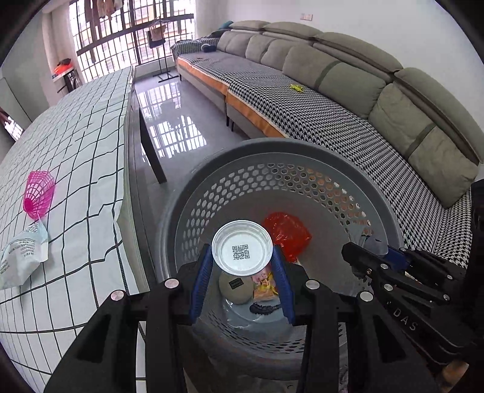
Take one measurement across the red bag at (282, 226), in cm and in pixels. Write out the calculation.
Real size ~ 8.8 cm
Edge pixels: (272, 212), (302, 252)
Size in the image = sqrt((302 - 272)**2 + (252 - 212)**2) = 50 px
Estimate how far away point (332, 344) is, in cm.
4.3
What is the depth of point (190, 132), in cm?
143.3
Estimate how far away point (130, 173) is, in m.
0.17
